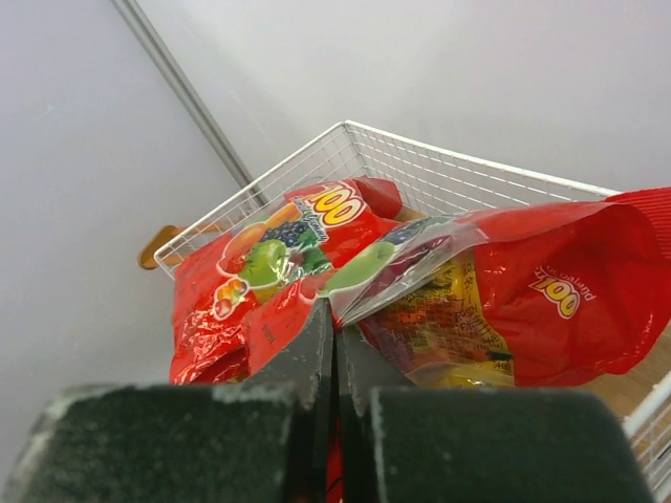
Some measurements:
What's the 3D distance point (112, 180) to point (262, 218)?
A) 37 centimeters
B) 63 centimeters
B
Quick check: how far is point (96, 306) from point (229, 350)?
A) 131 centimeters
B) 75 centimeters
B
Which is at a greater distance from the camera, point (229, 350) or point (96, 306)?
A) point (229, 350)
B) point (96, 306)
B
